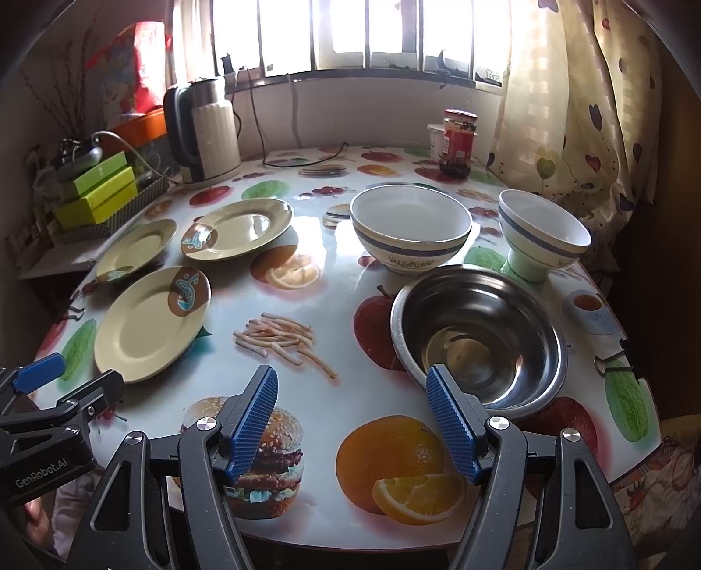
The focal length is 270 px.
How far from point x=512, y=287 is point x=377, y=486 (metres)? They're about 0.175 m apart.
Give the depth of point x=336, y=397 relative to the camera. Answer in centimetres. About 17.0 cm from the camera.
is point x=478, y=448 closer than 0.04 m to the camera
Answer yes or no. no
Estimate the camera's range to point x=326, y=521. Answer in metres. The depth is 0.111 m.
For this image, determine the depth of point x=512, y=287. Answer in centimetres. 18.9 cm from the camera.
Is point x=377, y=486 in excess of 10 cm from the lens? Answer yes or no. yes
